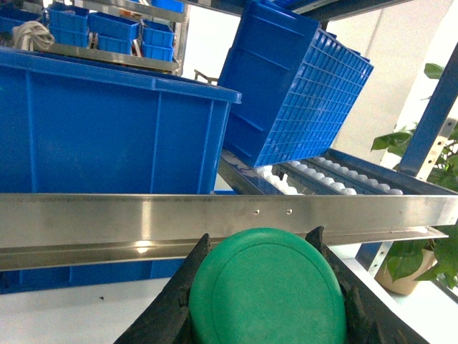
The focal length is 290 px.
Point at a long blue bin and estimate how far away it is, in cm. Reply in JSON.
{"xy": [89, 127], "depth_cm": 32.9}
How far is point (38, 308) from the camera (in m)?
0.389
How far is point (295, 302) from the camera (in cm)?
6.6
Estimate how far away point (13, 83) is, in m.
0.288
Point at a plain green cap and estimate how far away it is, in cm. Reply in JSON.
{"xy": [265, 288], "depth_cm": 6.7}
